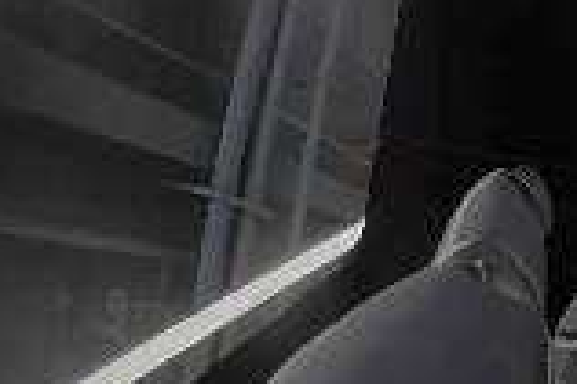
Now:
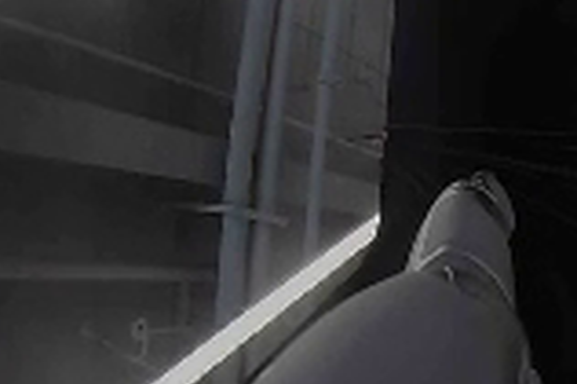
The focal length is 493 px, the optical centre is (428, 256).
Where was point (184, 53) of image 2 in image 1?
[187, 32]
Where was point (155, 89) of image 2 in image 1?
[154, 64]
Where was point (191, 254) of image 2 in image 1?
[175, 233]
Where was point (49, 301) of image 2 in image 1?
[29, 259]
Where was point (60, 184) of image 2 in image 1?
[51, 144]
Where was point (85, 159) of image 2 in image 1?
[79, 122]
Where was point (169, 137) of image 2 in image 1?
[164, 113]
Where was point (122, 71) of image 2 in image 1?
[124, 41]
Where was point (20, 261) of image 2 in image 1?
[4, 214]
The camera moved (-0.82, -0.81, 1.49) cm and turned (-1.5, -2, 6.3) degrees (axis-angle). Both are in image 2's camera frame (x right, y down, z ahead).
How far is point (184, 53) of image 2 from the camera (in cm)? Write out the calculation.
In image 1: (187, 32)
Lens distortion: too large to triangulate
Estimated depth ~ 214.8 cm
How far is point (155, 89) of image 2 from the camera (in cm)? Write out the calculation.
In image 1: (154, 64)
Lens distortion: too large to triangulate
Estimated depth ~ 205.1 cm
